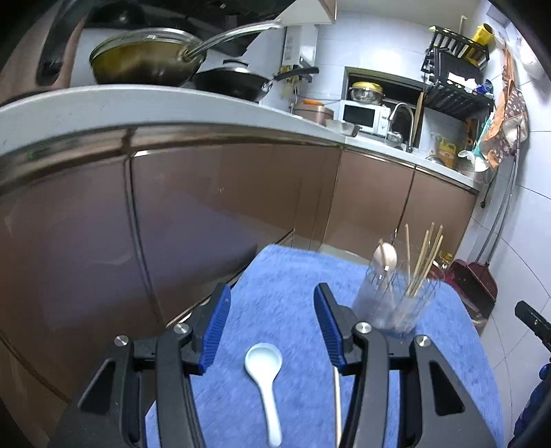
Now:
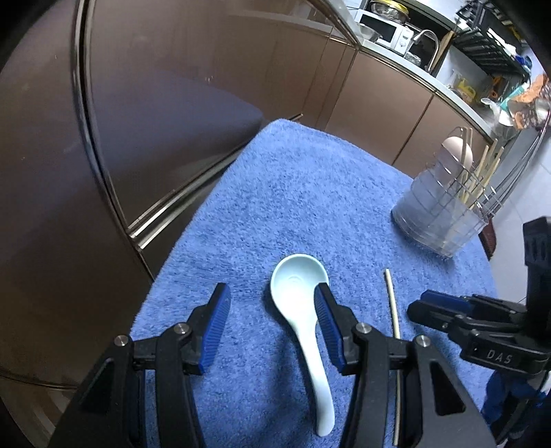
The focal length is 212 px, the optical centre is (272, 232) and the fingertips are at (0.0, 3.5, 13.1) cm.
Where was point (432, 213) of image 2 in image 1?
[373, 306]
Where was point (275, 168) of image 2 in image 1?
[260, 290]
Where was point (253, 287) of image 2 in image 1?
[238, 362]
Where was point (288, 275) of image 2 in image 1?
[258, 355]
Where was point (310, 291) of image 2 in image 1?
[272, 365]
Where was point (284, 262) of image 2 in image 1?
[253, 349]
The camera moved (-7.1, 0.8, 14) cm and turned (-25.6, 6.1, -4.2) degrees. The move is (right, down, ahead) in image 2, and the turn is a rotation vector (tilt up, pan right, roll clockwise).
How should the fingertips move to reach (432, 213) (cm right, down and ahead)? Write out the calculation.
Match in image 1: (373, 306)
Lens distortion: too large to triangulate
Estimated depth ≈ 21.1 cm
Right of the camera ≈ 20.2 cm
Down from the camera ≈ -2.4 cm
Offset = (right, down, depth) − fingertips = (20.2, -2.4, 21.1) − (0.0, 3.5, 13.1) = (20.2, -5.9, 8.0) cm
Between the fingers? no
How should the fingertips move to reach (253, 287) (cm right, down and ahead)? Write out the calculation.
Match in image 1: (238, 362)
Lens distortion: too large to triangulate
Estimated depth ≈ 16.1 cm
Right of the camera = (x − centre x) × depth ÷ focal length = (253 − 272) × 16.1 ÷ 212 = -1.4 cm
Down from the camera = (y − centre y) × depth ÷ focal length = (287 − 232) × 16.1 ÷ 212 = 4.2 cm
Offset = (right, down, depth) − fingertips = (-1.4, 4.2, 16.1) − (0.0, 3.5, 13.1) = (-1.4, 0.7, 3.0) cm
Between the fingers? no
